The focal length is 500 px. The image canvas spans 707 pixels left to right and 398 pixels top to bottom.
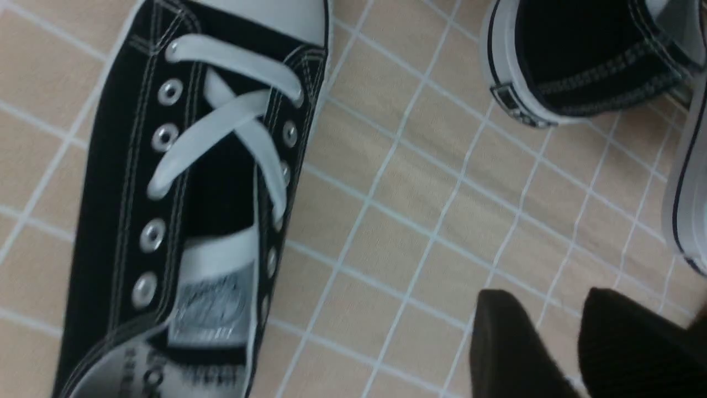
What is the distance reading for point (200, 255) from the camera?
17.2cm

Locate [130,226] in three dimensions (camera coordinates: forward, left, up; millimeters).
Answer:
(176, 79, -8)

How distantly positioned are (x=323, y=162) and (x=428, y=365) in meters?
0.135

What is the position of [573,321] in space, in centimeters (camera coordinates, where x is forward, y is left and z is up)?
(33.5, -14.5, -7.8)

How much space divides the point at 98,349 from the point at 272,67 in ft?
0.397

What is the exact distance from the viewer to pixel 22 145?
0.222m

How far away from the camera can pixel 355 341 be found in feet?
0.915

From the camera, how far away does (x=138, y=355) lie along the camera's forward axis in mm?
220

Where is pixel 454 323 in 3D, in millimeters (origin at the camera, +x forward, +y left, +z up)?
(303, -60, -71)

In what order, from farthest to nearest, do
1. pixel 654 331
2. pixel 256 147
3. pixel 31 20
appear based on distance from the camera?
pixel 31 20, pixel 256 147, pixel 654 331

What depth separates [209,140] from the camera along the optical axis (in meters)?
0.182

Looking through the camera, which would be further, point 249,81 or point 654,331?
point 249,81

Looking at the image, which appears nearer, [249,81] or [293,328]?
[249,81]

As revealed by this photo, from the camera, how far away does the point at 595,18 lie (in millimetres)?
170

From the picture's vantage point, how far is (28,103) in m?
0.223

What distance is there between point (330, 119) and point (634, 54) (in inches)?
5.94

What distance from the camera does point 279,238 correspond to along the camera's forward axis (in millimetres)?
189

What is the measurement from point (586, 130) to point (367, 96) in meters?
0.161

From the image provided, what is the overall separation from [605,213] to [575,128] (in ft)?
0.206

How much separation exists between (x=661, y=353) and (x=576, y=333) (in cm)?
26.9

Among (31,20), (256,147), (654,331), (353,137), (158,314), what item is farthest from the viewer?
(353,137)

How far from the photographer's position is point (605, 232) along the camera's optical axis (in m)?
0.345

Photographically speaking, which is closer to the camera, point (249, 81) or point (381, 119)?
point (249, 81)
